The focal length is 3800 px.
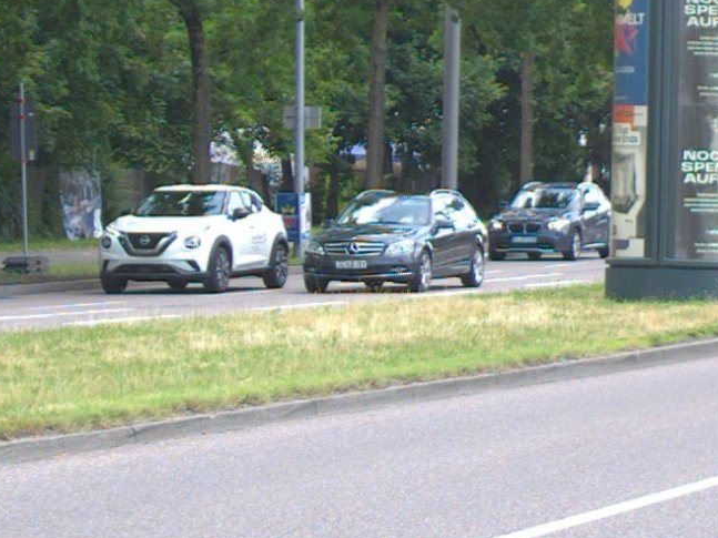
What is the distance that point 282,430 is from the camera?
21.6 metres

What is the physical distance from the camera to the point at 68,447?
19.5 metres

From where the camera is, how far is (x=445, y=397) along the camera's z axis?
82.2 ft

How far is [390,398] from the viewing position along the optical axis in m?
24.3

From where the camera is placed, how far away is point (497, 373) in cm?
2657

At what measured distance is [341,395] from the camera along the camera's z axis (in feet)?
77.1

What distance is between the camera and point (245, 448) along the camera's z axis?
20.3 metres
